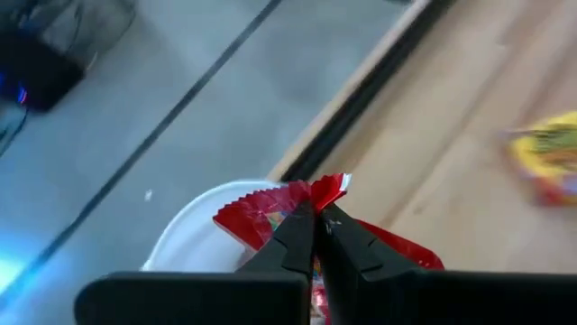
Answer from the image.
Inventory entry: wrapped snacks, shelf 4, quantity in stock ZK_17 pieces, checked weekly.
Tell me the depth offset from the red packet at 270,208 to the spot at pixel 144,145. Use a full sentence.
The difference in camera distance, the spot at pixel 144,145 minus the red packet at 270,208, is 5.3 ft.
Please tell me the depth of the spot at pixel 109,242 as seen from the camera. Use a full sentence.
The distance from the camera to the spot at pixel 109,242 is 5.0 ft.
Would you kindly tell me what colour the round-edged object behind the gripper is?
The round-edged object is white.
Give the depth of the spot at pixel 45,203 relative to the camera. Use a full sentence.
In this image, the depth of the spot at pixel 45,203 is roughly 6.0 ft.
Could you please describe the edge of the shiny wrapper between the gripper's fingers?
Jagged, zigzag edge
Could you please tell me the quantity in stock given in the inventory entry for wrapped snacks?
The quantity in stock is ZK_17 pieces.
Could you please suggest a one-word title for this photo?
Grasp
